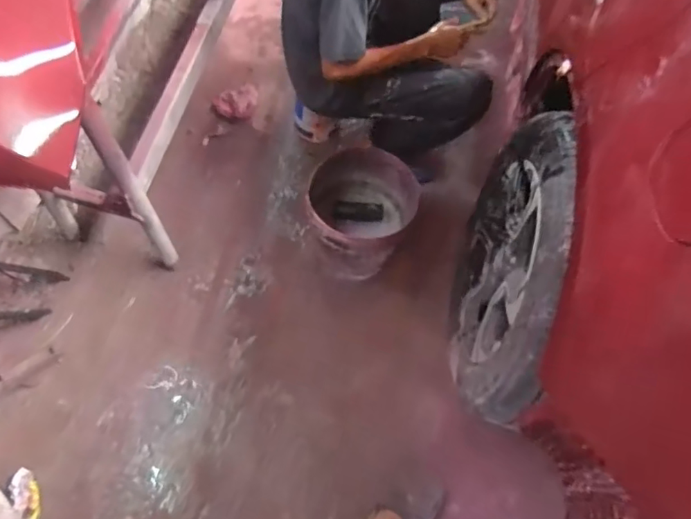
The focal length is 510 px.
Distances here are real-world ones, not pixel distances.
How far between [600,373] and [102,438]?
1.170 meters

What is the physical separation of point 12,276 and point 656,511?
1523 millimetres

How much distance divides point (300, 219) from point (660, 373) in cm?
108.7

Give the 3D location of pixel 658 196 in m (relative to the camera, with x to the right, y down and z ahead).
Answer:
(0.385, -0.080, 0.682)

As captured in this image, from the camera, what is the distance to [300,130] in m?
1.539

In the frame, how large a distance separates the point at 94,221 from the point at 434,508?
121.7 cm

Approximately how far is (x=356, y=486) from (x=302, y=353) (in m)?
0.373

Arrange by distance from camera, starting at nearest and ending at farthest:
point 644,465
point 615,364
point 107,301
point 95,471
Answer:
point 644,465 → point 615,364 → point 95,471 → point 107,301

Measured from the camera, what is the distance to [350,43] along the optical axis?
1207 millimetres

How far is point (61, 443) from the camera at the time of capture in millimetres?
1296

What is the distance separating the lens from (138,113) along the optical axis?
1.796 metres

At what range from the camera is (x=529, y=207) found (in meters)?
1.089

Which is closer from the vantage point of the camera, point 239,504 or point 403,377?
point 239,504

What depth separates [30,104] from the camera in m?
0.961

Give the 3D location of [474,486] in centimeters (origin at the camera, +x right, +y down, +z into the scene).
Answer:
(32.4, 58.3, 139.1)

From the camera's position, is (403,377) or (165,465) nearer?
(165,465)

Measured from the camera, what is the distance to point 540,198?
1046 millimetres

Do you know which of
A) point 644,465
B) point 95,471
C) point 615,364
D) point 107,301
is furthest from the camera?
point 107,301

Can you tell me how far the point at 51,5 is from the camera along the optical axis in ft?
2.879

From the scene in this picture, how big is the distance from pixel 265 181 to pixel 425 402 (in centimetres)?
79.5

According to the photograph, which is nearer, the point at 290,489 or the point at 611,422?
the point at 611,422

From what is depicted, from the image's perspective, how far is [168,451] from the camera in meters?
1.302

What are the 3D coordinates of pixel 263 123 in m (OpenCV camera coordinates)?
(-0.290, -0.472, 1.736)
